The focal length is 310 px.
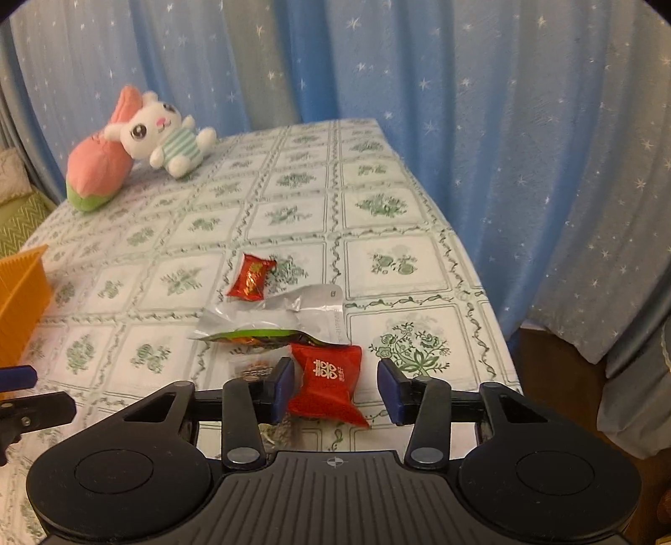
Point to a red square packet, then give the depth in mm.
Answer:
(329, 384), 167 mm

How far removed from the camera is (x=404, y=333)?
21.6cm

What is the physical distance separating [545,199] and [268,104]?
65.0cm

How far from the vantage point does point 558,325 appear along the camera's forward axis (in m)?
0.959

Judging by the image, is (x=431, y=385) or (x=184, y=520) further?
(x=431, y=385)

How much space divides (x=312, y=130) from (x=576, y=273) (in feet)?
2.958

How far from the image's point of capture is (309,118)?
63.2 cm

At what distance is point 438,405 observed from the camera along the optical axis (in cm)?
7.8

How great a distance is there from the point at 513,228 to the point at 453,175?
8.09 inches

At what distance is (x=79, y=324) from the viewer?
0.839 feet

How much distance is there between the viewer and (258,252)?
29.5 cm

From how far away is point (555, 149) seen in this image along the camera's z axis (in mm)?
489

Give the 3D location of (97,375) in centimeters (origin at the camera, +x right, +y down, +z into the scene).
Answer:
(-20.9, 7.5, 21.1)

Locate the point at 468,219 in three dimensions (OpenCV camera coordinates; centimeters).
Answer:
(34.5, -18.3, 74.1)

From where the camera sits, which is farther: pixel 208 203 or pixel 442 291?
pixel 208 203

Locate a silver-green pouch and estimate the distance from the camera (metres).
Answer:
(273,319), 0.211 metres

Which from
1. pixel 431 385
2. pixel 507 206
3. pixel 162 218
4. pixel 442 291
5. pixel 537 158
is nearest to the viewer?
pixel 431 385

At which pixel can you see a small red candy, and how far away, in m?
[250,279], 0.253 m

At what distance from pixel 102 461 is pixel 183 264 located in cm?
28.3

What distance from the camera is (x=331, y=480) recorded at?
50 millimetres
